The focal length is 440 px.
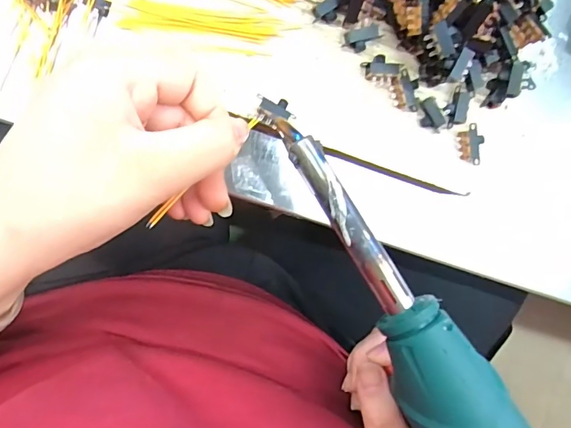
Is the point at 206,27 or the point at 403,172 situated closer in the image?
the point at 206,27

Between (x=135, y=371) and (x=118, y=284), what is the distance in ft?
0.354

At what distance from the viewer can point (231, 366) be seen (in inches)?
9.70

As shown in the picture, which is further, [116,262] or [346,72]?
[116,262]

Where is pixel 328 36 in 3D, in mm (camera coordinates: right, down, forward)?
(22, -92, 229)

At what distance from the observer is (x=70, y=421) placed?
0.168 m

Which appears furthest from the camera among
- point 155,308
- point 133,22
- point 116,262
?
point 116,262

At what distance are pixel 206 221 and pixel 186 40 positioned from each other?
91 millimetres

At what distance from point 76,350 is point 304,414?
12.5 cm

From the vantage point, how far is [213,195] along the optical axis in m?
0.208

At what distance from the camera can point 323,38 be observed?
0.750 ft

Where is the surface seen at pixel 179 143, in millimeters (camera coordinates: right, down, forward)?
(-43, -29, 177)

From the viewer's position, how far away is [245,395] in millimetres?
227

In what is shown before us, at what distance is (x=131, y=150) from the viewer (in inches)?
6.54

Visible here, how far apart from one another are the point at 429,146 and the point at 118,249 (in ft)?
0.766

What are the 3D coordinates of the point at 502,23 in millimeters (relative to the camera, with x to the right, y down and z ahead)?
(110, -97, 230)

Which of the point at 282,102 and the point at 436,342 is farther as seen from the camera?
the point at 282,102

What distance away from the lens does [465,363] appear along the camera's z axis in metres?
0.184

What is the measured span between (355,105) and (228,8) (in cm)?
8.1

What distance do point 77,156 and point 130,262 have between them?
19.9 centimetres

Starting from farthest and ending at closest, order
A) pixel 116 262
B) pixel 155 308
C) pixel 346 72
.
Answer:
1. pixel 116 262
2. pixel 155 308
3. pixel 346 72

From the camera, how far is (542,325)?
111.9cm

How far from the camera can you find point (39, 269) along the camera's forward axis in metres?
0.169
